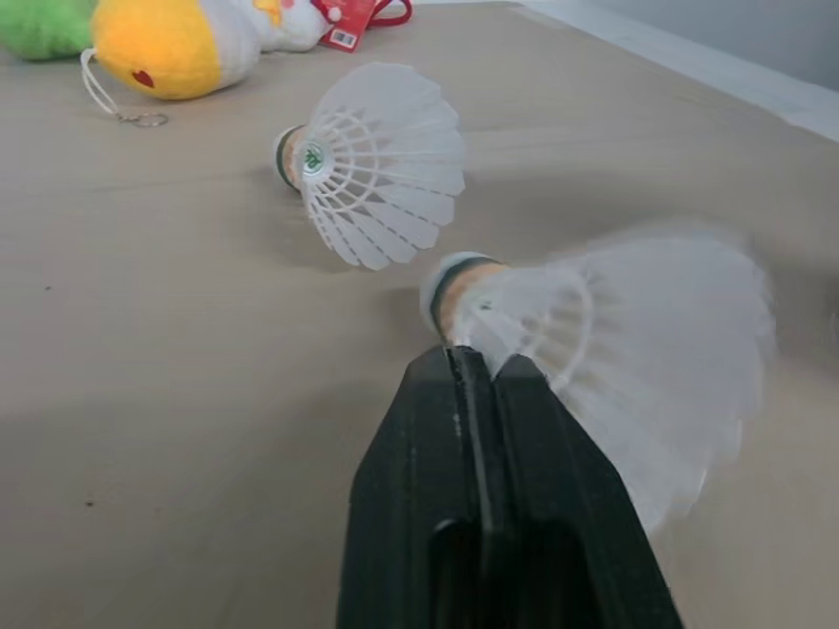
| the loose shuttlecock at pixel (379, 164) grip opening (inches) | 2 |
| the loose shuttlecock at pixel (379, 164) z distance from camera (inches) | 7 |
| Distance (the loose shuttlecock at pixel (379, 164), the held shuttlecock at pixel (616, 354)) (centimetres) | 10 |
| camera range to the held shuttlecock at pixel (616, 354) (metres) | 0.12 |
